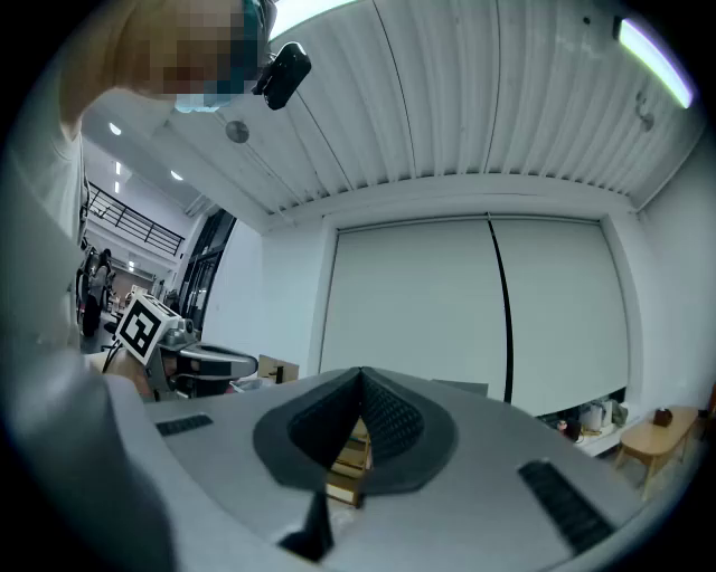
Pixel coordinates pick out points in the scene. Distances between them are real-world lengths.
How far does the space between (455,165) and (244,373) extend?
6.961 feet

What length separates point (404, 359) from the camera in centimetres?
140.8

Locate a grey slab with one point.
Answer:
(461,388)

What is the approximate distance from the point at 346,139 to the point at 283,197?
3.867 ft

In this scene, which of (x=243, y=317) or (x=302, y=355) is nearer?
(x=302, y=355)

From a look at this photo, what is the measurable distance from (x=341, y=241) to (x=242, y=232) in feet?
7.155

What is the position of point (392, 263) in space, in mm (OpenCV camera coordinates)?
(314, -242, 1732)

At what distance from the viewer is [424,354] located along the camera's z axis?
136.8 cm

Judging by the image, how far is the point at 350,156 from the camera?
1459mm

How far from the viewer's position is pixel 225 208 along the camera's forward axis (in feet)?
5.803

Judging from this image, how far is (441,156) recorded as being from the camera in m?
1.302

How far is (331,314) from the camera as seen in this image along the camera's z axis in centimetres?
176.4

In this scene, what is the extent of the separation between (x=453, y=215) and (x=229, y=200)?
2.766 m

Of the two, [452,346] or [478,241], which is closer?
[452,346]

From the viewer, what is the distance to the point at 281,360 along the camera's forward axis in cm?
156.6

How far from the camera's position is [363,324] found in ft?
5.332

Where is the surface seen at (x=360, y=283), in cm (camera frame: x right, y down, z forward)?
(-1.2, -3.3, 177.4)
